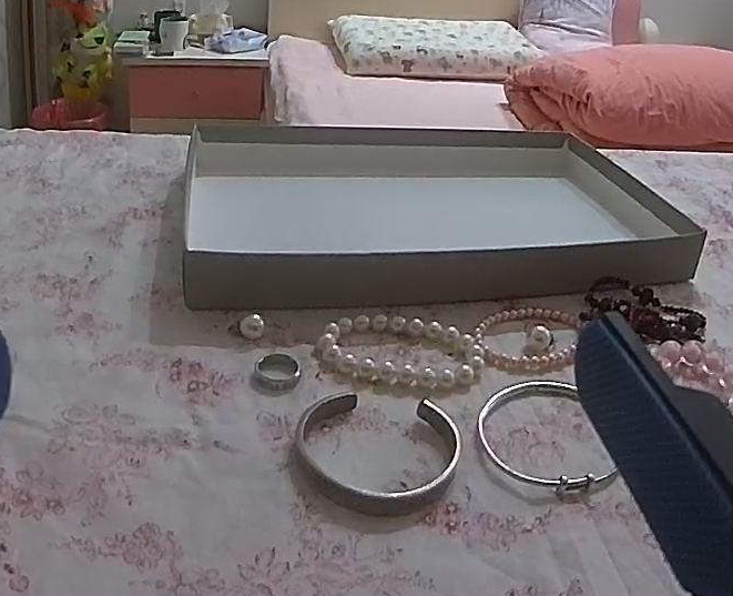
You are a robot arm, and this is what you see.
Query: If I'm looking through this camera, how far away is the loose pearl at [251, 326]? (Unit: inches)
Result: The loose pearl at [251, 326] sits 13.4 in from the camera.
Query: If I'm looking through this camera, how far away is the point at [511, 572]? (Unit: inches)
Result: The point at [511, 572] sits 9.1 in from the camera.
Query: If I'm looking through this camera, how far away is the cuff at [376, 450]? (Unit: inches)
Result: The cuff at [376, 450] sits 11.2 in from the camera.
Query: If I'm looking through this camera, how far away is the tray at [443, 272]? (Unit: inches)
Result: The tray at [443, 272] sits 14.7 in from the camera.
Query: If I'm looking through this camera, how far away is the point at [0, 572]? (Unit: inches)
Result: The point at [0, 572] sits 7.8 in from the camera.
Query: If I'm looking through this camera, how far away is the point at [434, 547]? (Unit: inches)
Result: The point at [434, 547] sits 9.5 in from the camera.
